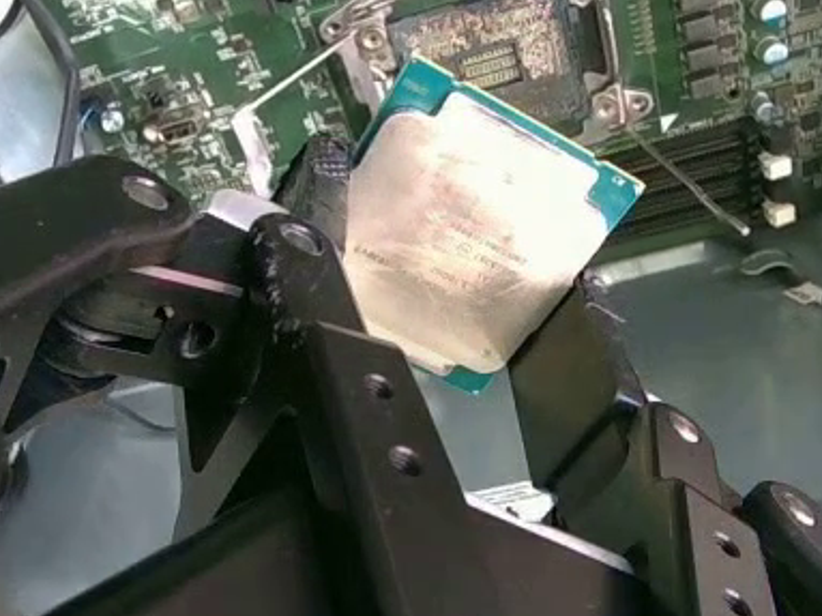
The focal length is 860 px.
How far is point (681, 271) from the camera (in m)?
0.328
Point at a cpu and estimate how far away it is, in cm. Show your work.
Location: (492, 220)
Endpoints: (361, 141), (561, 300)
Apparent size = sqrt((561 - 361)**2 + (300 - 141)**2) = 256 px
Real size ~ 4.4 cm
Depth = focal length * real size / apparent size = 860 * 4.4 / 256 = 14.8 cm
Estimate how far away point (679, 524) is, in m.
0.093
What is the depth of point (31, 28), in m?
0.300
